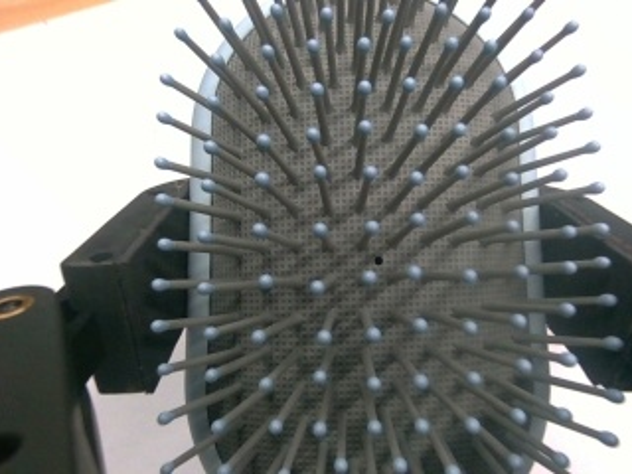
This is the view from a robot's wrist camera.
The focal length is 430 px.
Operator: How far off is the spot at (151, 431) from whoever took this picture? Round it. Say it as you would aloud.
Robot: Fifteen centimetres
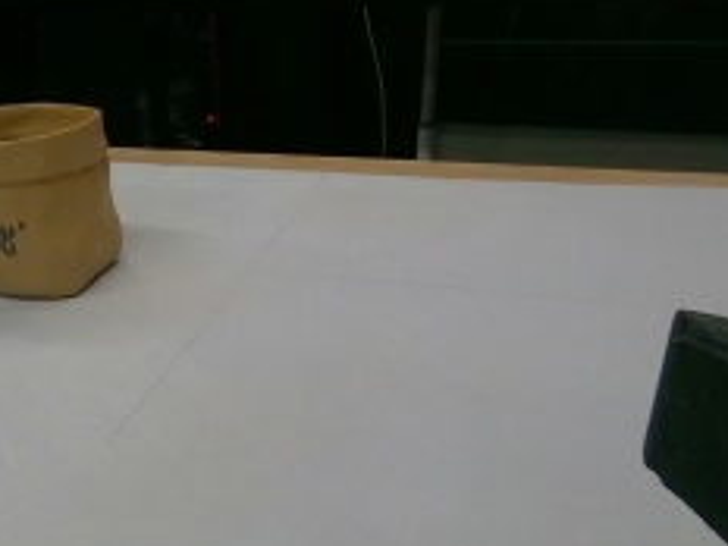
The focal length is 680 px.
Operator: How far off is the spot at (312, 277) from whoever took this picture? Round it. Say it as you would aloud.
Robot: Thirty-two centimetres
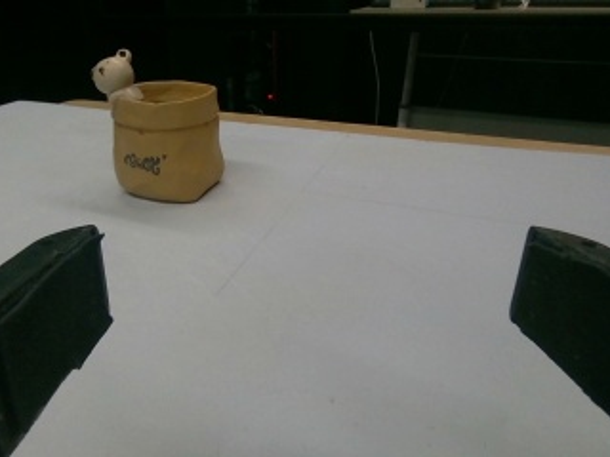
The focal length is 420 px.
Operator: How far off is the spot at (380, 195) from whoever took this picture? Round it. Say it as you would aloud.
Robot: Thirty-two centimetres
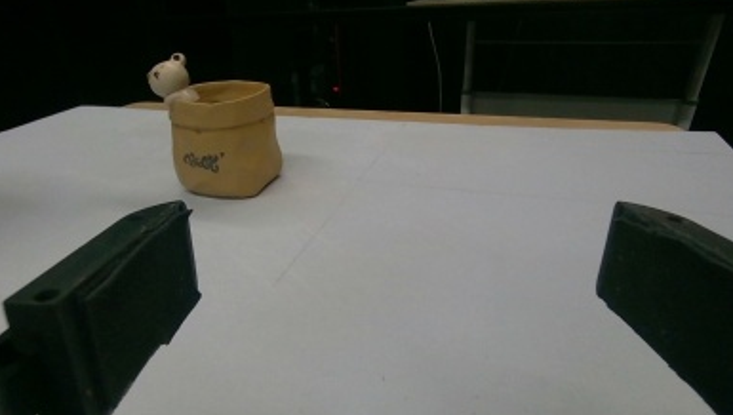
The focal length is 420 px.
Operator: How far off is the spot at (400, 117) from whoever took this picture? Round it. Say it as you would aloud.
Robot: Fifty-three centimetres
